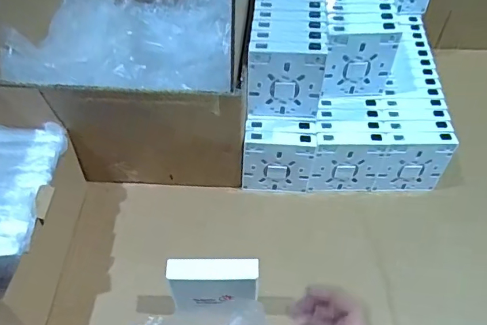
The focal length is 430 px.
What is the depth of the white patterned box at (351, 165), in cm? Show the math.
Endpoints: (313, 163), (384, 164)
Real span ≈ 9.0 cm
Span in the image = √((384 - 313)² + (164 - 163)²) = 71 px
Depth = focal length × real span / span in the image = 430 × 9.0 / 71 = 54.5 cm
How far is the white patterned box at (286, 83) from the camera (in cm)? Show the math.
Endpoints: (247, 78), (323, 77)
Real span ≈ 8.9 cm
Span in the image = √((323 - 247)² + (78 - 77)²) = 76 px
Depth = focal length × real span / span in the image = 430 × 8.9 / 76 = 50.4 cm
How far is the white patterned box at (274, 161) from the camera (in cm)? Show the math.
Endpoints: (242, 160), (314, 159)
Real span ≈ 9.0 cm
Span in the image = √((314 - 242)² + (160 - 159)²) = 72 px
Depth = focal length × real span / span in the image = 430 × 9.0 / 72 = 53.8 cm
